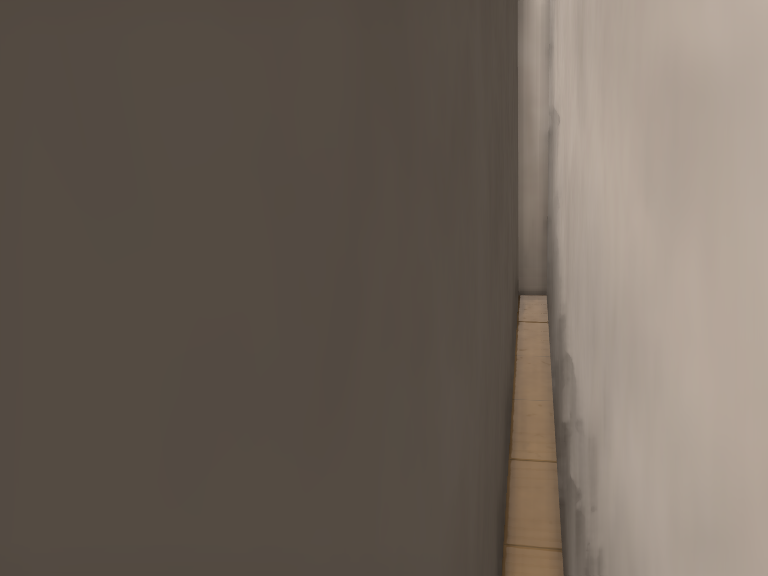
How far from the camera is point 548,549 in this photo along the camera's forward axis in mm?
1675

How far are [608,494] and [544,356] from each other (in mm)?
2157

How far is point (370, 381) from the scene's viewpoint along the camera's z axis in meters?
0.290

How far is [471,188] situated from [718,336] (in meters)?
0.512

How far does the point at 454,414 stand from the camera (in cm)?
60.9

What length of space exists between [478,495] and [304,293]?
2.489 feet

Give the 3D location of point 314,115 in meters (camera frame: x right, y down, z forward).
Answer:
(-0.023, -0.057, 0.214)

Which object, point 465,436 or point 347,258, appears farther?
point 465,436

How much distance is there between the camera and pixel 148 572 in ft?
0.401

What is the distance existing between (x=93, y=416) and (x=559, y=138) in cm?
196.4

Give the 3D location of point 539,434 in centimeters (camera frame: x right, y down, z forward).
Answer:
(53.1, 50.0, 219.8)

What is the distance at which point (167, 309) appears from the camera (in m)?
0.128

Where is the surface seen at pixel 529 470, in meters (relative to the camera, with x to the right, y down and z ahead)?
(0.454, 0.569, 2.007)

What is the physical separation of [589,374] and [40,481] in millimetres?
879

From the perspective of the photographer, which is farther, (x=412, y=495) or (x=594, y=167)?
(x=594, y=167)

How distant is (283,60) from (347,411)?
134 mm

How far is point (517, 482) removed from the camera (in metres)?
1.954

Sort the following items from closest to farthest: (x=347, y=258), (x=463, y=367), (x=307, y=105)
1. (x=307, y=105)
2. (x=347, y=258)
3. (x=463, y=367)

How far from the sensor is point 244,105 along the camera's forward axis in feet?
0.532

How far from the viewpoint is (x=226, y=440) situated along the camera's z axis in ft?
0.503

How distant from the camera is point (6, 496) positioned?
89mm

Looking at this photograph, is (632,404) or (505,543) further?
(505,543)

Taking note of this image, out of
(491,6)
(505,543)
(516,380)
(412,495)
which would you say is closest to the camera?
(412,495)
